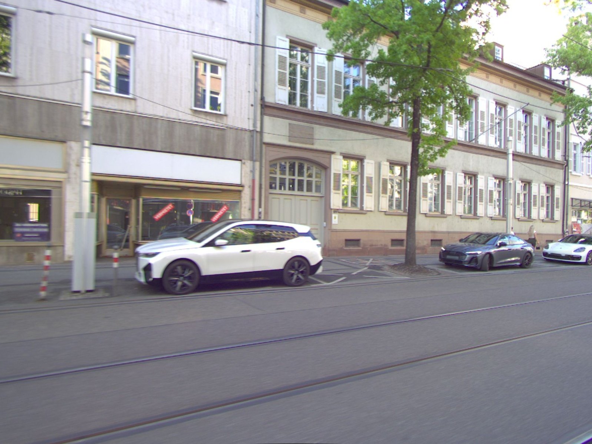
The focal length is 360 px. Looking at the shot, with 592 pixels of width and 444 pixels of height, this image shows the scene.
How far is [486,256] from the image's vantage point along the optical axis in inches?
563

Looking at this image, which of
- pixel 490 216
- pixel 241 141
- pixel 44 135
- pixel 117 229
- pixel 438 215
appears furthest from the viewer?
pixel 117 229

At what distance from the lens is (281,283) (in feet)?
32.1

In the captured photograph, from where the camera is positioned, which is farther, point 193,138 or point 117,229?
point 117,229

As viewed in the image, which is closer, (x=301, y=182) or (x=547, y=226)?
(x=301, y=182)

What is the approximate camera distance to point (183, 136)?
44.1 ft

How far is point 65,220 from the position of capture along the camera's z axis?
1167 cm

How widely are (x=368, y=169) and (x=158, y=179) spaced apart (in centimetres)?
966

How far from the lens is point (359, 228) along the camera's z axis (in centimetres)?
1739

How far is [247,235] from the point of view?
375 inches

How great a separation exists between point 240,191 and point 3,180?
293 inches

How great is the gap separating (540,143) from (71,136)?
1092 inches

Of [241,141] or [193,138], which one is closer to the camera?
[193,138]

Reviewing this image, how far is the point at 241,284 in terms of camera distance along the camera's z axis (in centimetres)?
950

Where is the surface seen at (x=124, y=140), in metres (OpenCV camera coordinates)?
(-5.81, -2.66, 12.42)

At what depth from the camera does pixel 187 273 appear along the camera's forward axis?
27.6ft

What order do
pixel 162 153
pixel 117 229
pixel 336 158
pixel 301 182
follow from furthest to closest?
pixel 117 229, pixel 301 182, pixel 336 158, pixel 162 153

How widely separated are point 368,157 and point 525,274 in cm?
838

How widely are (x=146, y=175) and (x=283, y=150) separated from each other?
562 centimetres

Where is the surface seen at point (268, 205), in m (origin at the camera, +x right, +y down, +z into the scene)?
(-1.19, -0.69, 15.50)

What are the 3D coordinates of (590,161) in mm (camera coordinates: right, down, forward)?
(23699, -4661, 29182)

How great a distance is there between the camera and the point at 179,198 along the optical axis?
13.8 m

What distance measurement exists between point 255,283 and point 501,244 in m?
10.5
